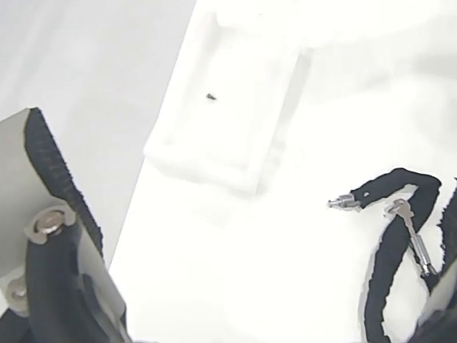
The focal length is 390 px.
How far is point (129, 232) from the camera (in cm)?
50.9
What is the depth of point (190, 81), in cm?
57.1
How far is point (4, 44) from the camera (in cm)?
139.6
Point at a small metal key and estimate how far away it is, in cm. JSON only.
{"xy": [401, 208], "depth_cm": 51.5}
